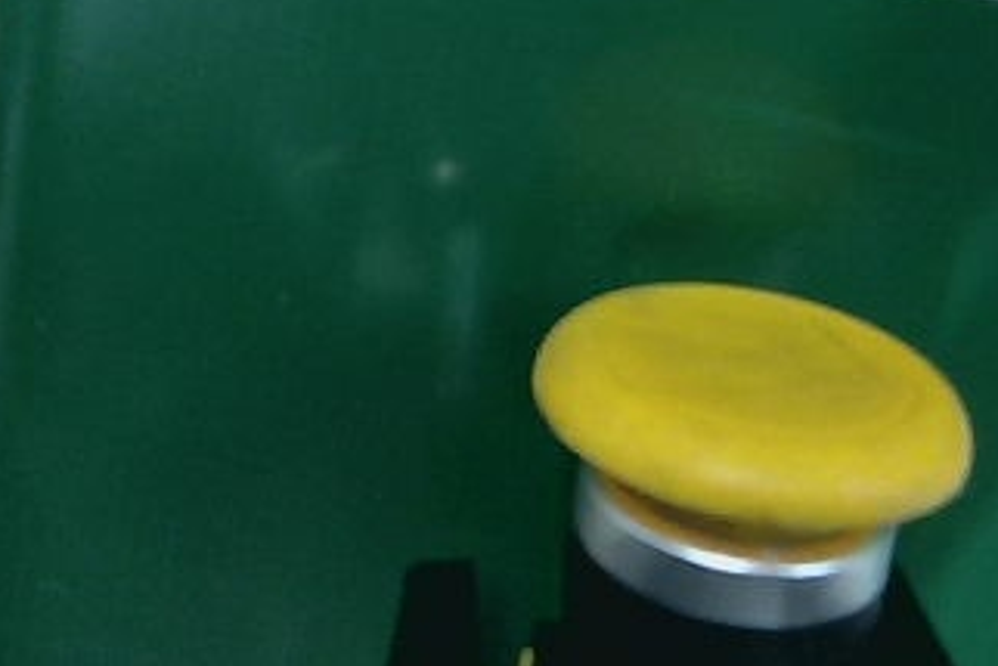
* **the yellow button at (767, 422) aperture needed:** 4.0cm.
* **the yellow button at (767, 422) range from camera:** 12.6cm.
